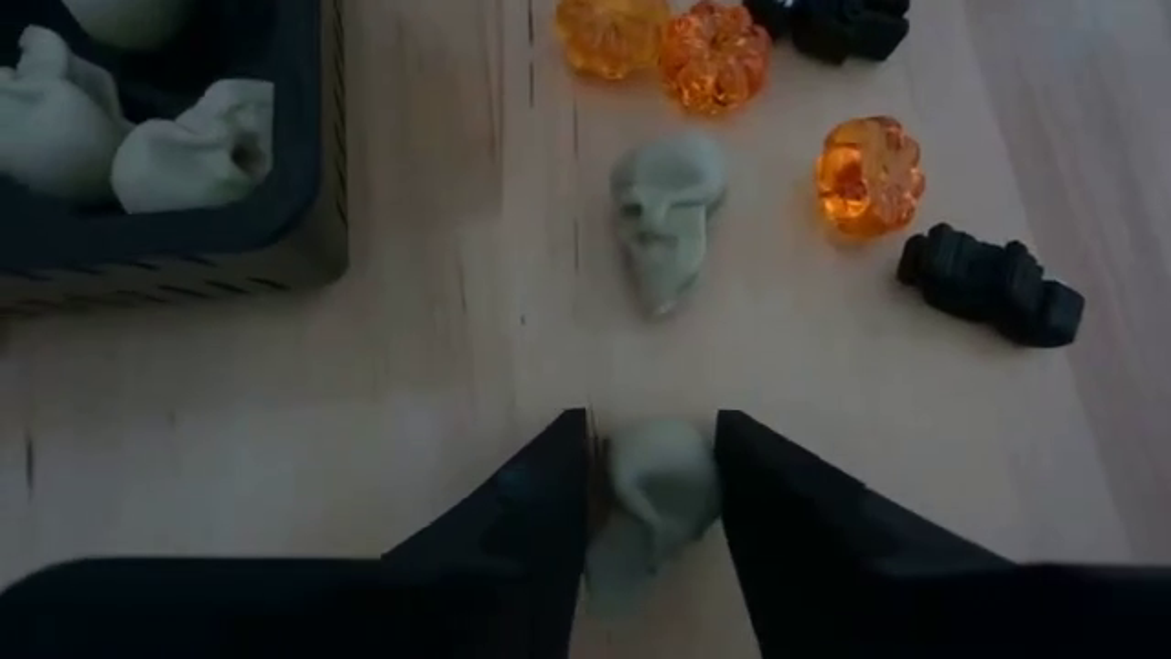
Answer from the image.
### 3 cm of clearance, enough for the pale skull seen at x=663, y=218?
Yes.

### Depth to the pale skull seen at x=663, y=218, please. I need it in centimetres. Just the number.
10.3

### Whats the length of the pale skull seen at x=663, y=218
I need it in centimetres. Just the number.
2.9

